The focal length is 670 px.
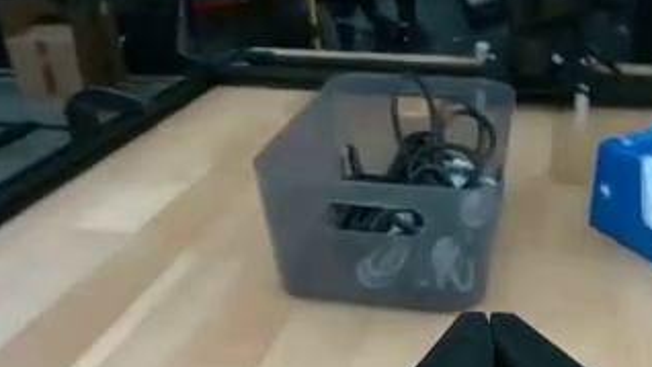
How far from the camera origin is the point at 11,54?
11.663 ft

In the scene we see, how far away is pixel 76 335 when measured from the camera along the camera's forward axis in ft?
1.252

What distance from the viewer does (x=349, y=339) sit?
361 millimetres

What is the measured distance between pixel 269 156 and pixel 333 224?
58 mm

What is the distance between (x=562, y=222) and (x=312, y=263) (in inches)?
7.87

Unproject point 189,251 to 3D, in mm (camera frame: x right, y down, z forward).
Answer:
(-88, 46, 458)

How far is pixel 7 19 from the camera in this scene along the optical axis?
356.9 cm

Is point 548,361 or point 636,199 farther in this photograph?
point 636,199

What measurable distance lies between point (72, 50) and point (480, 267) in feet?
10.975

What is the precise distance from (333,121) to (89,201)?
7.84 inches

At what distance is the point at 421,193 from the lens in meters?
0.343

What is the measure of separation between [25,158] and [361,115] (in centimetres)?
263.5

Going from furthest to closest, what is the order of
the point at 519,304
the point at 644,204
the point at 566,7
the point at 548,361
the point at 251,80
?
1. the point at 251,80
2. the point at 566,7
3. the point at 644,204
4. the point at 519,304
5. the point at 548,361

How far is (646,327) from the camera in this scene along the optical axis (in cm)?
35.0

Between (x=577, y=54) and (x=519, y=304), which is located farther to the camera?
(x=577, y=54)

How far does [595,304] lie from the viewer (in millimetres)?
372

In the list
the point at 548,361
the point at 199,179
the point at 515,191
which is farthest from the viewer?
the point at 199,179

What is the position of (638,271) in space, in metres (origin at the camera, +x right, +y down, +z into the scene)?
(0.201, 0.056, 0.401)

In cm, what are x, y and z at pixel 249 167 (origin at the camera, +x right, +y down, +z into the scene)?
(-6.3, -1.3, 58.7)

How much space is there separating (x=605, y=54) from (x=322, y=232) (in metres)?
0.533

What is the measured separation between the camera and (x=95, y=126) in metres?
0.659

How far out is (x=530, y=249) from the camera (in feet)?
1.424

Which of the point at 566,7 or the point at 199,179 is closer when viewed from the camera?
the point at 566,7
